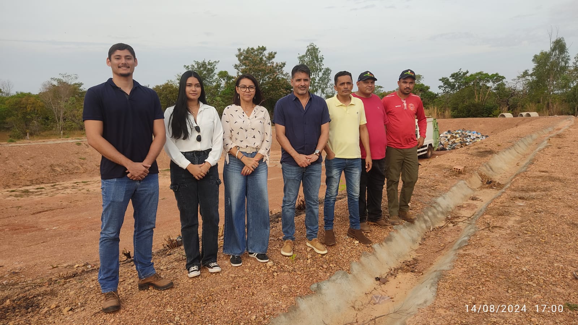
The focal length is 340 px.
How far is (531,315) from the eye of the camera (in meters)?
2.78

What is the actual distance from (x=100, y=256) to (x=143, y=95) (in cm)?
143

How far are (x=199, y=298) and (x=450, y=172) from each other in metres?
7.51

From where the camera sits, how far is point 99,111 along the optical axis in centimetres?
273

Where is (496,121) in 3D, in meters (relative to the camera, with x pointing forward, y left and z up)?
(24.91, -15.36, 3.07)

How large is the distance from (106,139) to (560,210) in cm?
622

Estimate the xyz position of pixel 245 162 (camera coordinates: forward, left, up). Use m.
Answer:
(3.44, 0.44, 0.00)

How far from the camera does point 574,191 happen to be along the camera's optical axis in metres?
6.11

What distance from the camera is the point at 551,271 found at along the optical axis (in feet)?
11.2

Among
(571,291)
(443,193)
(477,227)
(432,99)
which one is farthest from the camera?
(432,99)

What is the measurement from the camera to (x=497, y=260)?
3766 millimetres

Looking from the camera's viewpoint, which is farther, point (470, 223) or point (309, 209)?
point (470, 223)

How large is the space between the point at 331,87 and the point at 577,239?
118 feet

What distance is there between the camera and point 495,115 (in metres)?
30.9

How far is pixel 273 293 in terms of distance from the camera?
10.6 ft

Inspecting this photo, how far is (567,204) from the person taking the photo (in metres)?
5.40

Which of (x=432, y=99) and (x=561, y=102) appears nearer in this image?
(x=561, y=102)

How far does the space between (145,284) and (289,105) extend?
7.56ft

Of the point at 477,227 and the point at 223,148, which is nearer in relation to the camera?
the point at 223,148

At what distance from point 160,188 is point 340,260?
397 inches

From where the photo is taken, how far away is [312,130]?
12.1ft

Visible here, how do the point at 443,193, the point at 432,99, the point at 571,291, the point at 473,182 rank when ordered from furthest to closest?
the point at 432,99
the point at 473,182
the point at 443,193
the point at 571,291

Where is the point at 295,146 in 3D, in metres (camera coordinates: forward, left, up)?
(3.67, -0.07, 0.18)
